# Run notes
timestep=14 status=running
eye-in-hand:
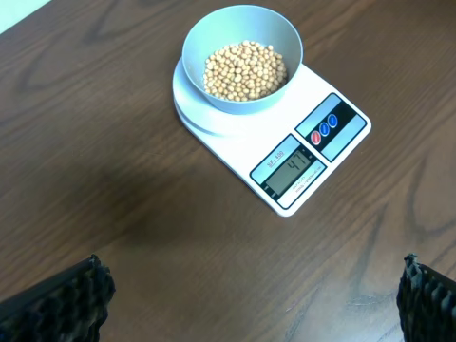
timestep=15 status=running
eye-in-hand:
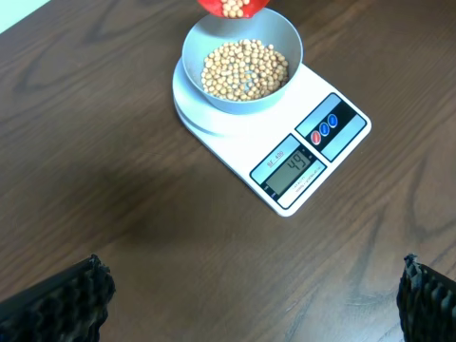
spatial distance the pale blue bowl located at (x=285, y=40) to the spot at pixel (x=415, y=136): 18.9 cm
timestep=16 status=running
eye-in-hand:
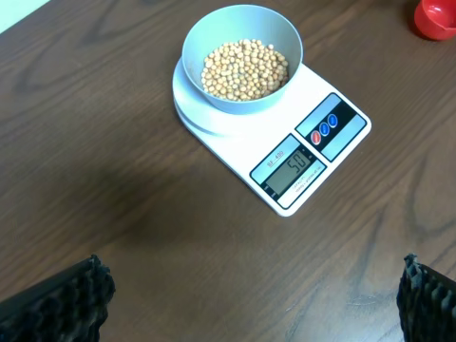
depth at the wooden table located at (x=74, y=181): 37.2 cm
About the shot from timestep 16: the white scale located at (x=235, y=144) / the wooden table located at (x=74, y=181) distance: 19.2 cm
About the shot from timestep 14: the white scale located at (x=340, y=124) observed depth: 34.0 cm
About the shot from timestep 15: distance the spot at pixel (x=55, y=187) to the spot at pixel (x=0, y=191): 6.4 cm
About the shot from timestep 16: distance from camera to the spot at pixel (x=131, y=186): 36.2 cm
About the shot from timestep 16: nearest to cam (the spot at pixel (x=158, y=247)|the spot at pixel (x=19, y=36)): the spot at pixel (x=158, y=247)
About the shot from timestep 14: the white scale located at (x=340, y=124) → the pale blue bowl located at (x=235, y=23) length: 16.2 cm
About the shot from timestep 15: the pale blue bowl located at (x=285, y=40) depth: 32.7 cm
